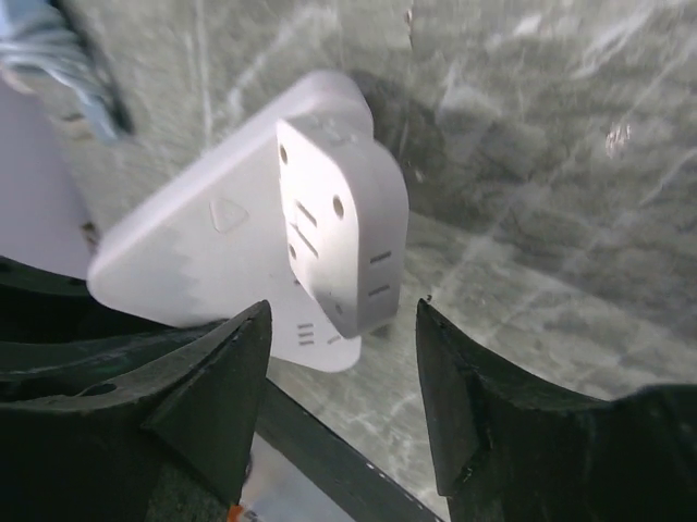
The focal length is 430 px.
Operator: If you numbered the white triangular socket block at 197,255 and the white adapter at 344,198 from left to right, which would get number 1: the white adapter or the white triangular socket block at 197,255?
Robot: the white triangular socket block
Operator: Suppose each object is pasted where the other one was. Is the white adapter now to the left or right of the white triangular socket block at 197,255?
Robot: left
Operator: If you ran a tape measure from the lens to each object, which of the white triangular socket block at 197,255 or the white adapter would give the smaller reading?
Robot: the white adapter
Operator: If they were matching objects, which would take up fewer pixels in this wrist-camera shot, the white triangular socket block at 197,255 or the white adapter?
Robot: the white triangular socket block
